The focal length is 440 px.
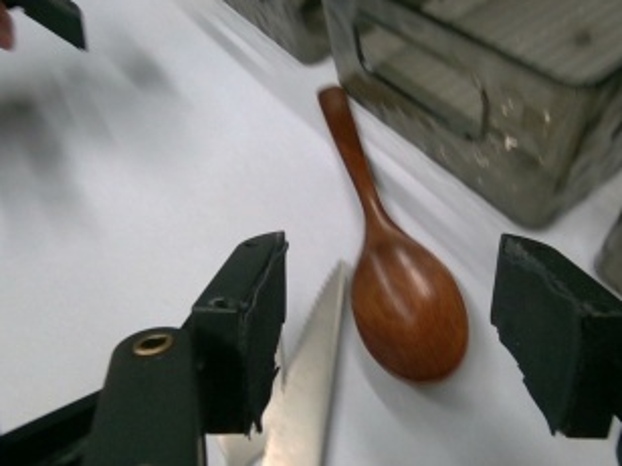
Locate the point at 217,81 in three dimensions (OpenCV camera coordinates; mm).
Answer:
(-63, -102, 302)

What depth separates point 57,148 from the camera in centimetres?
29.7

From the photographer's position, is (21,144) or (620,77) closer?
(620,77)

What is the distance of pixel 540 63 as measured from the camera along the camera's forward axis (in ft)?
0.79

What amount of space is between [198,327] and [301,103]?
21.8 cm

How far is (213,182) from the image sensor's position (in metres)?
0.24

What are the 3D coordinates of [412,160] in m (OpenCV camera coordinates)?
(0.052, -0.037, 0.219)

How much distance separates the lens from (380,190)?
214 mm

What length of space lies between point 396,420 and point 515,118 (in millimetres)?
114

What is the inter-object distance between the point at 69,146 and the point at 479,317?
271 mm

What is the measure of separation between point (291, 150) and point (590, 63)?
0.572 feet

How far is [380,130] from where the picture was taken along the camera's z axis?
237 mm

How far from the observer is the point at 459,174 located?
201 millimetres

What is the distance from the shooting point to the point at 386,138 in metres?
0.23

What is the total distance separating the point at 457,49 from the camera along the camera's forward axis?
15.2cm

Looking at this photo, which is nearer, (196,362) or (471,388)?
(196,362)

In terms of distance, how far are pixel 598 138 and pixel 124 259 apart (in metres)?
0.22

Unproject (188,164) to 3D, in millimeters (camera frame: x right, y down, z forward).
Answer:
(-69, -39, 258)

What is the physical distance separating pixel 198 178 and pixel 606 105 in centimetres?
19.5

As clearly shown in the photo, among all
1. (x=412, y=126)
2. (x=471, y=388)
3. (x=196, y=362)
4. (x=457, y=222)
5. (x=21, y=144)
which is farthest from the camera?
(x=21, y=144)

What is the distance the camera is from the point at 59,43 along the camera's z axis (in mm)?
385

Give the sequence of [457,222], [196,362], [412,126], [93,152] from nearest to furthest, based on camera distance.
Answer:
[196,362], [457,222], [412,126], [93,152]

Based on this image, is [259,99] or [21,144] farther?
[21,144]
